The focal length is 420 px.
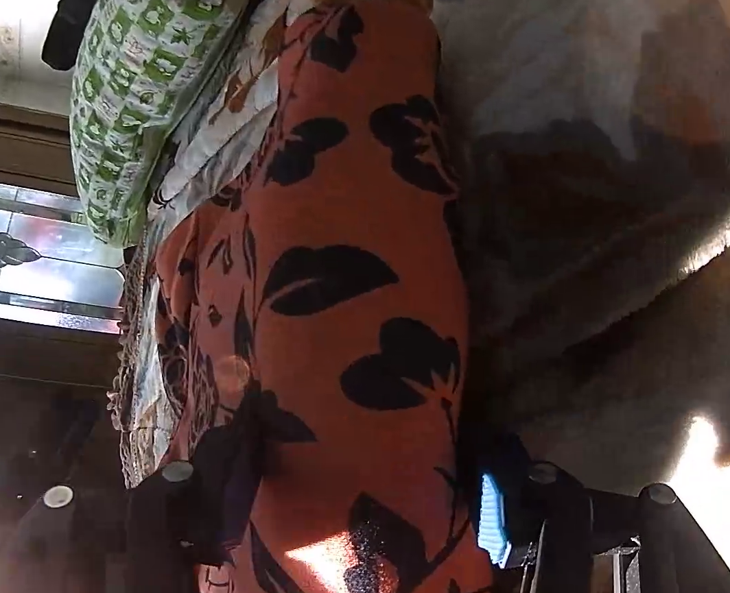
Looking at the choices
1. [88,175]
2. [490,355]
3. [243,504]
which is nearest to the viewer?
[243,504]

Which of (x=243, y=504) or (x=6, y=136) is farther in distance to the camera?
(x=6, y=136)

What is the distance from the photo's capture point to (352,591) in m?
0.081

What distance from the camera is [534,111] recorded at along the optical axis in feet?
0.426

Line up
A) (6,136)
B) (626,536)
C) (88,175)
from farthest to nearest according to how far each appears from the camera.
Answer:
(6,136) → (88,175) → (626,536)

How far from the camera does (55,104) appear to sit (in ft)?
2.885

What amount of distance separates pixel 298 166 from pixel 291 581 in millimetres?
107

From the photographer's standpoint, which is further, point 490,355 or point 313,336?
point 490,355

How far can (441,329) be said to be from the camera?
0.104 metres

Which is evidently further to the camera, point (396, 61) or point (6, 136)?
point (6, 136)

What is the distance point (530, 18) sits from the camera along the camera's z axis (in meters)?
0.131

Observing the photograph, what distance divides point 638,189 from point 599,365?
2.03 inches

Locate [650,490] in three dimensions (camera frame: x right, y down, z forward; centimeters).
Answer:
(6.1, 4.2, 6.8)

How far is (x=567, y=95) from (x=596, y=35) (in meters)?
0.027

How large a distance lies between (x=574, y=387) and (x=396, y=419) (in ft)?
0.178

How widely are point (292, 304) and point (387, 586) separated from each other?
7.3cm

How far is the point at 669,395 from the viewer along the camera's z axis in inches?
3.37

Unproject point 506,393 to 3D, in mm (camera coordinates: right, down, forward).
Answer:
(45, 31, 125)

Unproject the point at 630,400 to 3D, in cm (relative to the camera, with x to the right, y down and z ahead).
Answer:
(7.1, 2.8, 9.4)

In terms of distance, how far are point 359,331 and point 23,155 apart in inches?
49.32

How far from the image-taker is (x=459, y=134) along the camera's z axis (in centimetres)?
15.6

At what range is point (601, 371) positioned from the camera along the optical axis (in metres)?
0.102

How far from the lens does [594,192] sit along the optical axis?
0.367 feet
